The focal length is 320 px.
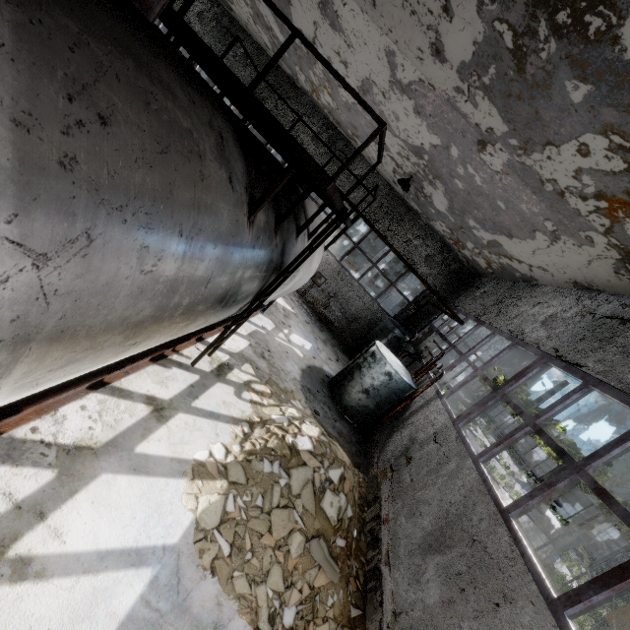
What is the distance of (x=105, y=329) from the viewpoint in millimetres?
2160

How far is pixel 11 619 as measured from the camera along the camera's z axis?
2.36m

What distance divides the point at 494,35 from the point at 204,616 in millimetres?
7819

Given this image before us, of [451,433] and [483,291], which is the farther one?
[483,291]

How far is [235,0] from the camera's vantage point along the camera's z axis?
41.5 ft

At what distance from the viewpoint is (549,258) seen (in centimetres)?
770

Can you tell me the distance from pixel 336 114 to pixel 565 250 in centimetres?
1070

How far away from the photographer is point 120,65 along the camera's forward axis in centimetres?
171

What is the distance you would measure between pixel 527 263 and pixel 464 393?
6243 cm

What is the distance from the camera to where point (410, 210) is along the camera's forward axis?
591 inches

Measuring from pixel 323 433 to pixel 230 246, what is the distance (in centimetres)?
440

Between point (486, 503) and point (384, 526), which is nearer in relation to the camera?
point (486, 503)

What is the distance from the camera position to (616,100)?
11.7 ft

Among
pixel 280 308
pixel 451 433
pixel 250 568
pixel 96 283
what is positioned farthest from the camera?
pixel 280 308

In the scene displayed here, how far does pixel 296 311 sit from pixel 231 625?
36.4 ft

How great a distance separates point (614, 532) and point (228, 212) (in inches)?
1893

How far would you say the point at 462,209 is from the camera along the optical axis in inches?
391

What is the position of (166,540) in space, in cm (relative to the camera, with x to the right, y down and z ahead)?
(-166, 254, 354)

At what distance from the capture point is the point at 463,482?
219 inches

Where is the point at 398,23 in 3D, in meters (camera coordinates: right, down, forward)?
(1.48, -5.21, 5.62)

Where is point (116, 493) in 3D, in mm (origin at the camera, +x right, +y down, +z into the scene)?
(-2199, 1981, 3492)

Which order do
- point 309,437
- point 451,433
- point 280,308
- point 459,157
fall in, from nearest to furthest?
point 309,437 → point 451,433 → point 459,157 → point 280,308

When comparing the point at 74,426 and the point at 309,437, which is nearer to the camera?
the point at 74,426
